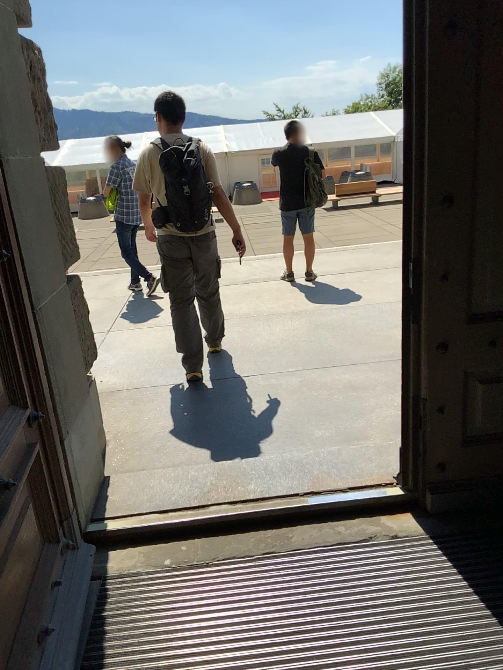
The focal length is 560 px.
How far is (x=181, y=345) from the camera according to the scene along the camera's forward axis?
360 centimetres

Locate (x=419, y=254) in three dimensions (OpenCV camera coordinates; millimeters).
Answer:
(585, -256, 1928)

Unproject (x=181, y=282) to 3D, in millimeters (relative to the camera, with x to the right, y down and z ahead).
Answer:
(-450, -291, 3598)

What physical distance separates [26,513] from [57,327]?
0.76 m

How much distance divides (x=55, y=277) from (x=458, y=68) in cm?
161

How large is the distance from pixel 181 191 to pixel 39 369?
6.09 feet

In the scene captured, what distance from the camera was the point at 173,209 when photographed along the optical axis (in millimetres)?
3375

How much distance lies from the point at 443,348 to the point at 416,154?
70 centimetres

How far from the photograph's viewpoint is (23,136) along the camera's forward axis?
191cm

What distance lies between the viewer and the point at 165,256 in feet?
11.9

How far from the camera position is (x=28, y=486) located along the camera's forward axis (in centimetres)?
168

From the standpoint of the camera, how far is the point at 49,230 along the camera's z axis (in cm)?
219

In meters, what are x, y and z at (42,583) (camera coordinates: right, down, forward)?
(-0.62, 0.77, 1.66)

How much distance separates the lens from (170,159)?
10.6 feet

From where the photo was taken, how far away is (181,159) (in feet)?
10.6

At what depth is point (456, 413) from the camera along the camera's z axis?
2.13 m

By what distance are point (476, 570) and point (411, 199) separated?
1294 millimetres
